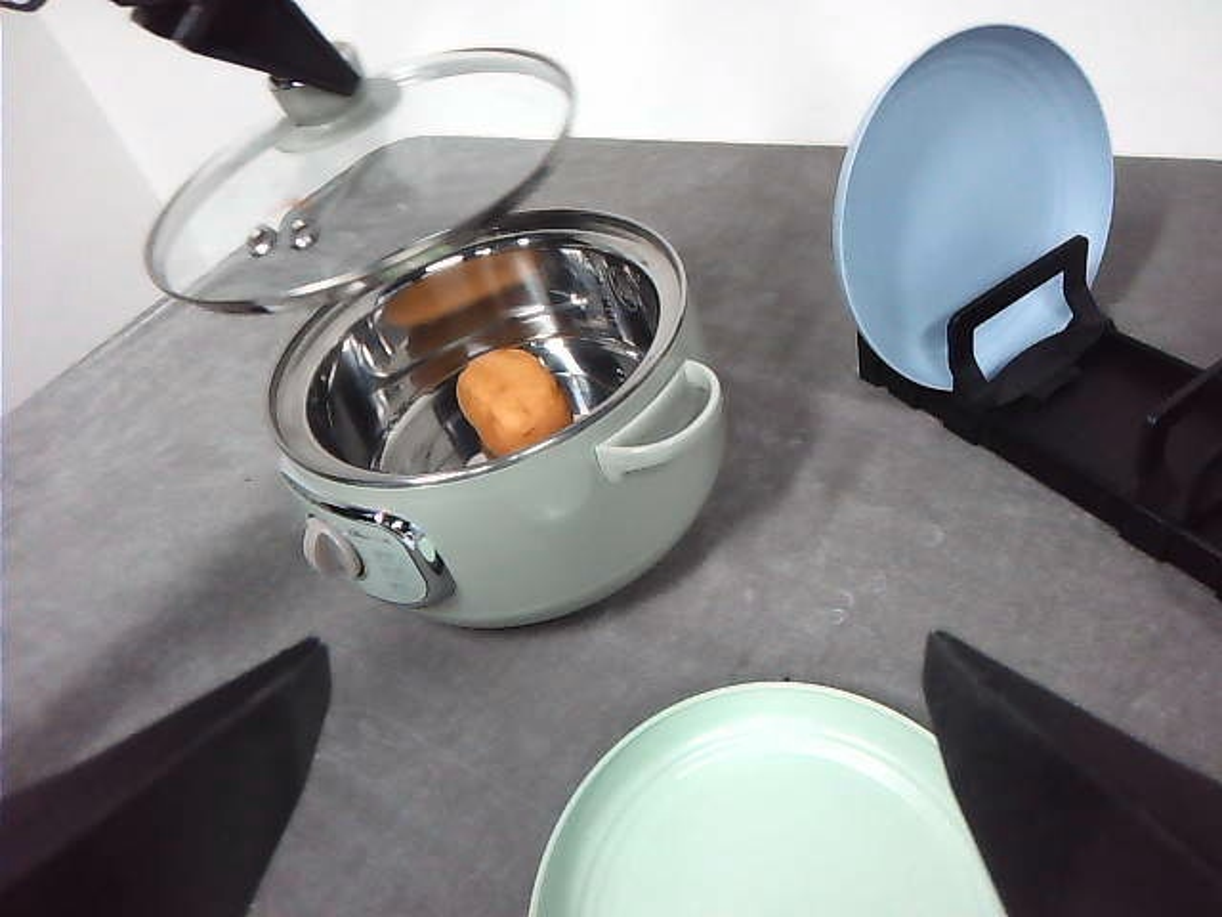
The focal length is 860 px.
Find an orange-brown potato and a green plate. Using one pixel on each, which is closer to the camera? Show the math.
Orange-brown potato: pixel (510, 400), depth: about 48.5 cm
Green plate: pixel (760, 801), depth: about 38.3 cm
Comparison: 38.3 < 48.5
Closer: green plate
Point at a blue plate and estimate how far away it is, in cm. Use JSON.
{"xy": [978, 163], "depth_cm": 50.7}
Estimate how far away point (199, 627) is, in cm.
55.2
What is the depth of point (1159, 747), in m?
0.370
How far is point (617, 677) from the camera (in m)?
0.455
